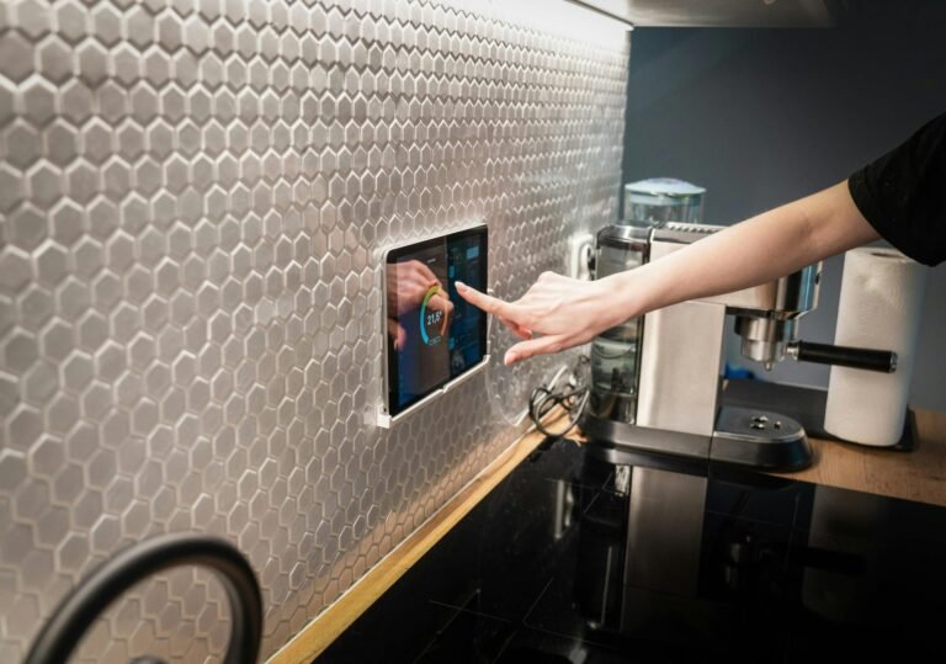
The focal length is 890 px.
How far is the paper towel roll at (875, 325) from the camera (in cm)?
144.0
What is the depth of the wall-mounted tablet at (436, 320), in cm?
103.4
